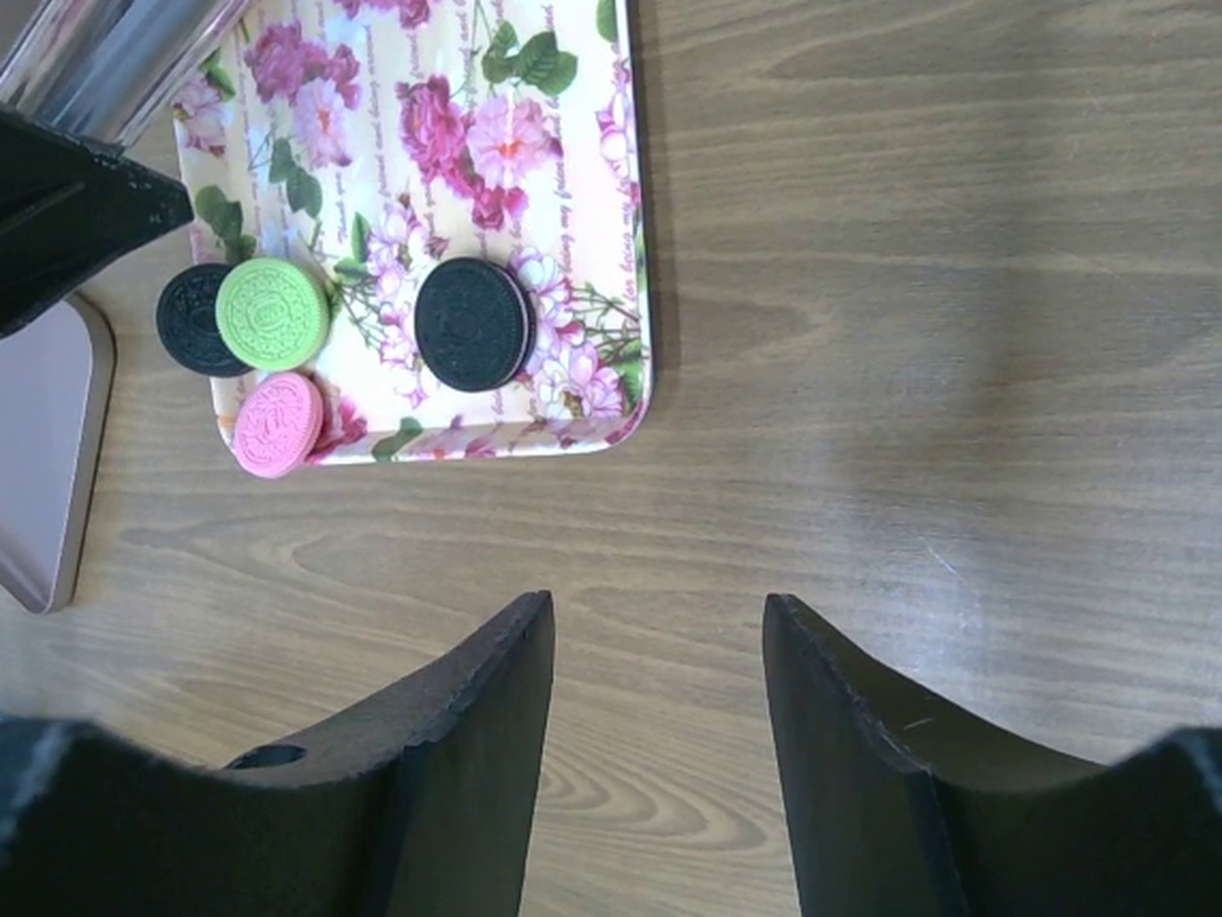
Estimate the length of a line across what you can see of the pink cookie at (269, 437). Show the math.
Real size ≈ 4.4 cm
Opposite edges: (247, 470), (307, 381)
Size in pixels = √((307 - 247)² + (470 - 381)²) = 107 px
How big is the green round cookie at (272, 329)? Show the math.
Real size ≈ 4.3 cm
Opposite edges: (272, 259), (272, 370)
Size in pixels = 370 - 259 = 111 px
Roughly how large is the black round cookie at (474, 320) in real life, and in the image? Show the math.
Real size ≈ 4.5 cm
Opposite edges: (474, 259), (474, 392)
Size in pixels = 392 - 259 = 133 px
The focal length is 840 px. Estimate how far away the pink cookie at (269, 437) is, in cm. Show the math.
Distance = focal length · real size / size in pixels = 840 · 4.4 / 107 = 34.5 cm
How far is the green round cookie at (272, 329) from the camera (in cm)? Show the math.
Distance = focal length · real size / size in pixels = 840 · 4.3 / 111 = 32.5 cm
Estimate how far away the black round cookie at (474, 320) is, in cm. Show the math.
Distance = focal length · real size / size in pixels = 840 · 4.5 / 133 = 28.4 cm
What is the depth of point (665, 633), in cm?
28.8
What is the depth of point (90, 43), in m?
0.220
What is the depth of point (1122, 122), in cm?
20.4
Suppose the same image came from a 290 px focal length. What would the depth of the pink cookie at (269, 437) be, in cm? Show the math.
Distance = focal length · real size / size in pixels = 290 · 4.4 / 107 = 11.9 cm
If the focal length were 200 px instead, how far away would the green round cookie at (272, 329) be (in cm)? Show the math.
Distance = focal length · real size / size in pixels = 200 · 4.3 / 111 = 7.7 cm
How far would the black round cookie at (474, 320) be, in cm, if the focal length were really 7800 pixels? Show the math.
Distance = focal length · real size / size in pixels = 7800 · 4.5 / 133 = 263.9 cm
